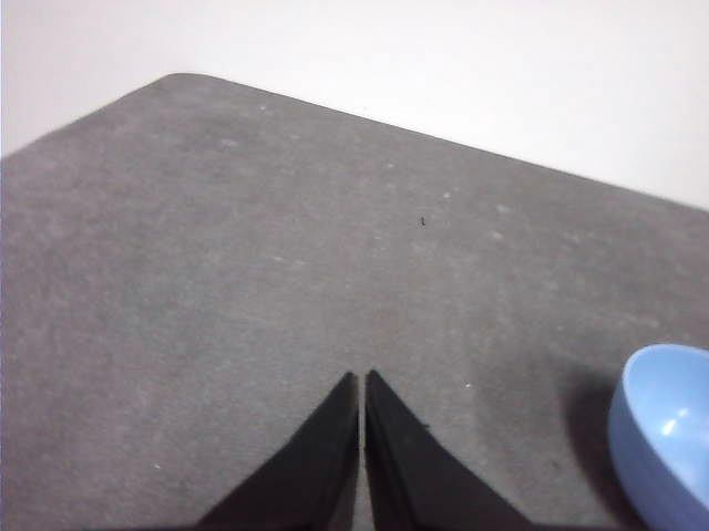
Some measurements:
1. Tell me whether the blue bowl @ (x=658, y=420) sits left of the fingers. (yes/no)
no
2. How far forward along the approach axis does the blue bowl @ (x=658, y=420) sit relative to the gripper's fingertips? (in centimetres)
14.4cm
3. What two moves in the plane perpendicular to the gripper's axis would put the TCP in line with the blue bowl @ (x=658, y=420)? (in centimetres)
17.5cm right, 12.1cm down
